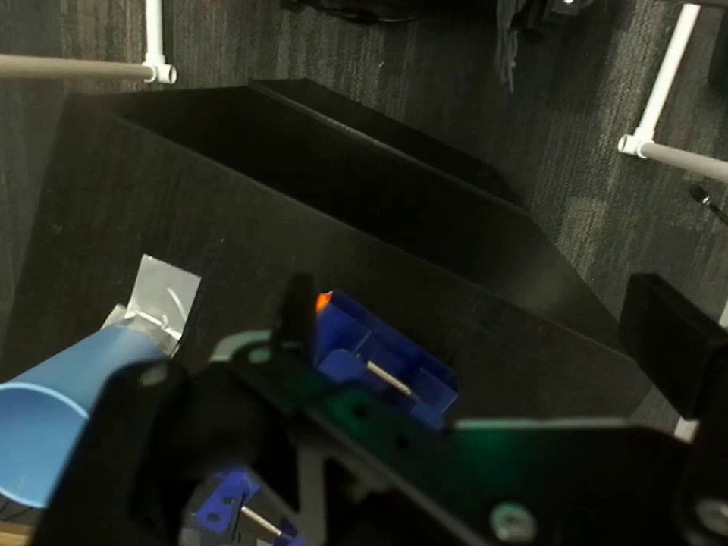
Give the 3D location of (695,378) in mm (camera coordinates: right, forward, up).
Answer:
(76, 126, -24)

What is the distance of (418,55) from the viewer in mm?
1755

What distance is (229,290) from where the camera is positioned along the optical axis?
0.474 m

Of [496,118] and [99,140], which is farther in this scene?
[496,118]

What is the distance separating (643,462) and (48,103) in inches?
87.30

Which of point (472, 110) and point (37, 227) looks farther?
point (472, 110)

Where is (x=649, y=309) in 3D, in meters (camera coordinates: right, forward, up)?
(0.076, 0.145, -0.010)

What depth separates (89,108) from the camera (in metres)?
0.447

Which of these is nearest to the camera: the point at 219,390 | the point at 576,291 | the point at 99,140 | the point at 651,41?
the point at 219,390

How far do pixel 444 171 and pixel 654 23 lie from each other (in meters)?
1.136

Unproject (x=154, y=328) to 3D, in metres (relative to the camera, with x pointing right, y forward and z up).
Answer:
(-0.180, 0.486, -0.048)

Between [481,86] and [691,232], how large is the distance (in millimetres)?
914

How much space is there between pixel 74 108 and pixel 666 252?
1992 millimetres

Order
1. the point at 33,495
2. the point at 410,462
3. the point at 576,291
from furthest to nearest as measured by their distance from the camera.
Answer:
the point at 576,291
the point at 33,495
the point at 410,462

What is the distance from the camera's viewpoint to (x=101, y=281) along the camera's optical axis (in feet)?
1.607

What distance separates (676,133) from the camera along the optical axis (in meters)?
1.847

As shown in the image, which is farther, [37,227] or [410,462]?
[37,227]

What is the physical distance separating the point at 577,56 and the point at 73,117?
1691mm

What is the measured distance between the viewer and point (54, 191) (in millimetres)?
475

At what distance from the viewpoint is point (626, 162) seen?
185.2 centimetres

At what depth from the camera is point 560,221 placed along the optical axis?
1930mm

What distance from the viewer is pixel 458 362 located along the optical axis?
472 millimetres
